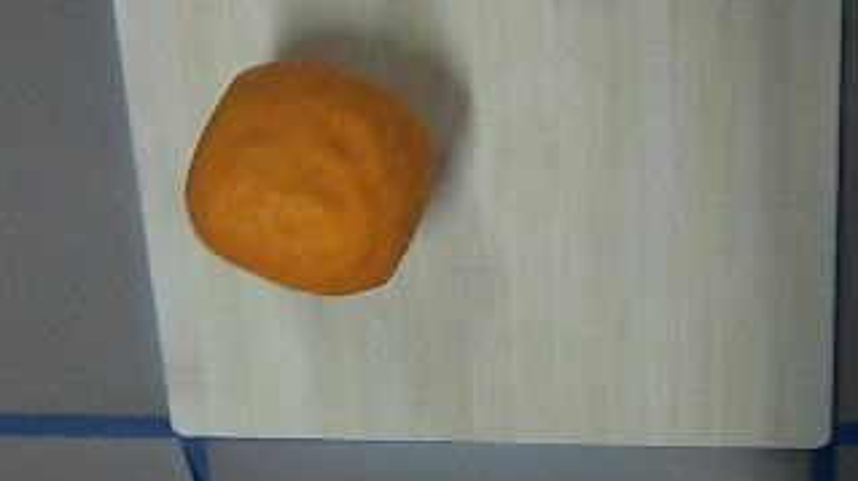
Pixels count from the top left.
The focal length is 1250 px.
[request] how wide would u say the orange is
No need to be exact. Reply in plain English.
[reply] Maybe 7 cm.
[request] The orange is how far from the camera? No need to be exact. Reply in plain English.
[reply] Estimated at 36 cm.
